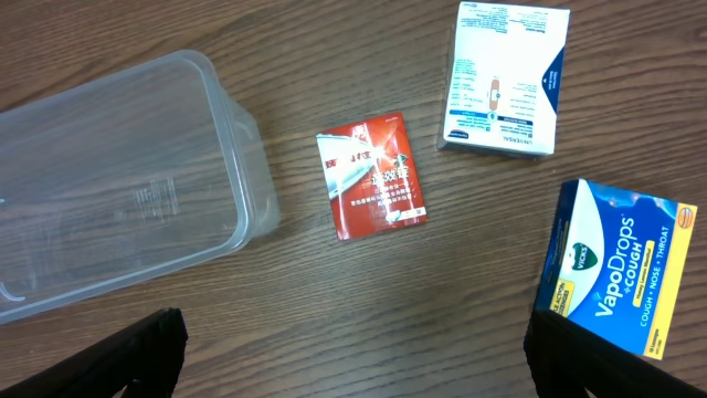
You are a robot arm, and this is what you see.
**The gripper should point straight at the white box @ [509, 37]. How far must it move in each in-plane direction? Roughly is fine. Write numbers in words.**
one hundred sixteen millimetres right and seventy millimetres up

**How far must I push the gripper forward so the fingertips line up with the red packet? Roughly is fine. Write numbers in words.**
one hundred seventy-seven millimetres

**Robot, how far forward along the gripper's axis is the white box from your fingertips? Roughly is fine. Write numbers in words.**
two hundred eighteen millimetres

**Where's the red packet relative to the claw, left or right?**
right

